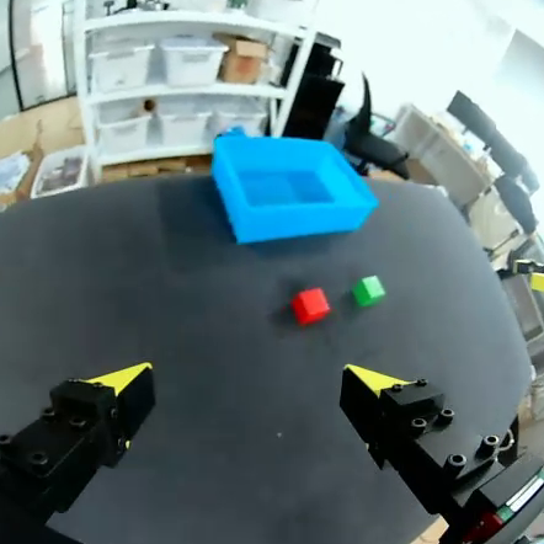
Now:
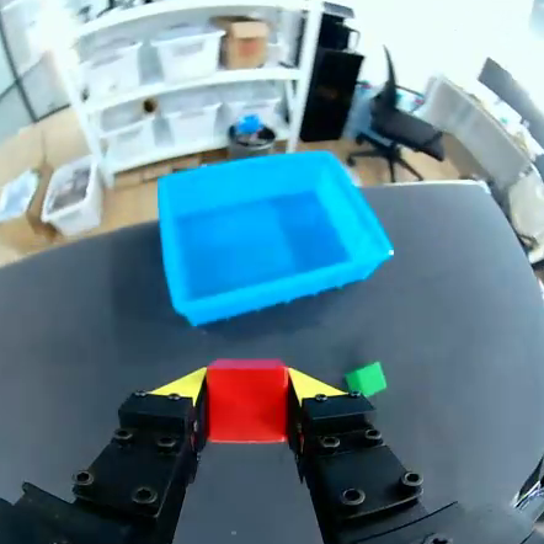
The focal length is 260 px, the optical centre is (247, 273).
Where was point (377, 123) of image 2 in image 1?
[350, 143]
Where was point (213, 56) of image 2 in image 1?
[215, 67]
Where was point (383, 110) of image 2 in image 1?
[356, 132]
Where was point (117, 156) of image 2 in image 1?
[108, 150]
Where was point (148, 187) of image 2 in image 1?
hidden
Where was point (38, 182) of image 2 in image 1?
[29, 164]
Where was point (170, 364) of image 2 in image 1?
[217, 271]
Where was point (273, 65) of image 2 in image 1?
[264, 84]
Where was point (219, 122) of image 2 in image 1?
[207, 129]
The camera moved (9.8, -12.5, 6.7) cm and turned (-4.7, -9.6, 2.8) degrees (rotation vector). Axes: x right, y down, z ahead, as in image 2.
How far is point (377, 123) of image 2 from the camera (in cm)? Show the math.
Match in image 1: (350, 143)
Lens distortion: too large to triangulate
Depth by eye: about 105.6 cm
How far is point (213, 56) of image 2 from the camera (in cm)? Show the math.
Match in image 1: (215, 67)
Lens distortion: too large to triangulate
Depth by eye: about 82.0 cm
